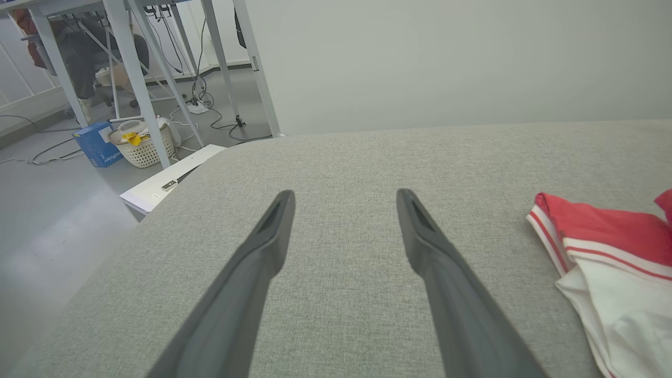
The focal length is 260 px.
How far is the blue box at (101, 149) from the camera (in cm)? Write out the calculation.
Physical span ≈ 21.0 cm
Opposite edges: (89, 125), (109, 165)
Span in the image = √((109 − 89)² + (165 − 125)²) = 45 px
Distance = focal length × physical span / span in the image = 260 × 21.0 / 45 = 121.3 cm
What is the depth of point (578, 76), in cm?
47.2
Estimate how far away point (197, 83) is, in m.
2.199
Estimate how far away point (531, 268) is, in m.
0.181
